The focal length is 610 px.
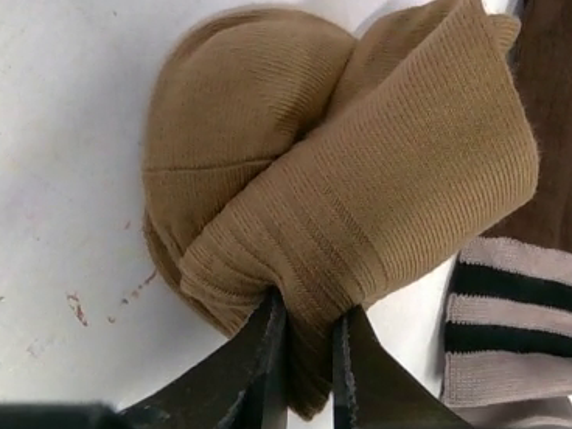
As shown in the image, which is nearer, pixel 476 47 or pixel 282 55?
pixel 476 47

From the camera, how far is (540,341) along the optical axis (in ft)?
0.701

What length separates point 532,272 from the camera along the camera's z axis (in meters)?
0.204

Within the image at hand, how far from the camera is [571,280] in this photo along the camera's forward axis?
0.702 ft

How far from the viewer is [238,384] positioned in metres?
0.088

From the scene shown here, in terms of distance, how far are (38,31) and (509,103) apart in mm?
100

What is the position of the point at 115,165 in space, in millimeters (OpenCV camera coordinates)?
(-39, -11, 146)

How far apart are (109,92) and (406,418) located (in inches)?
4.03

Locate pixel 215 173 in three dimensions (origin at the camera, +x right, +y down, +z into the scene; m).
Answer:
(-0.016, -0.009, 0.142)

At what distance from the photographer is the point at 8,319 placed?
0.142m

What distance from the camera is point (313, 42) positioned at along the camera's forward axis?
149 millimetres

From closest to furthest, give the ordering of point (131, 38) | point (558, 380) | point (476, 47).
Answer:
point (476, 47)
point (131, 38)
point (558, 380)

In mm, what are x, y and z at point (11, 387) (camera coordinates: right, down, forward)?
(-63, 40, 145)

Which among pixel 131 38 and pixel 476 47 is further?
pixel 131 38

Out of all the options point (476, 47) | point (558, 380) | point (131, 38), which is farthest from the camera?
point (558, 380)

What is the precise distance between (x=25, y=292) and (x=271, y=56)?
0.078 metres

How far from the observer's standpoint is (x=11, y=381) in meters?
0.144

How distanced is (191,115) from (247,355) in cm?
6.2

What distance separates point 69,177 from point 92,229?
1.3 centimetres

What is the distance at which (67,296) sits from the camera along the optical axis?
14.6 centimetres

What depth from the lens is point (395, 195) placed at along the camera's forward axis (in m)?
0.125

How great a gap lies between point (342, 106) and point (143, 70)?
47mm

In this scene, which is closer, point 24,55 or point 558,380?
point 24,55
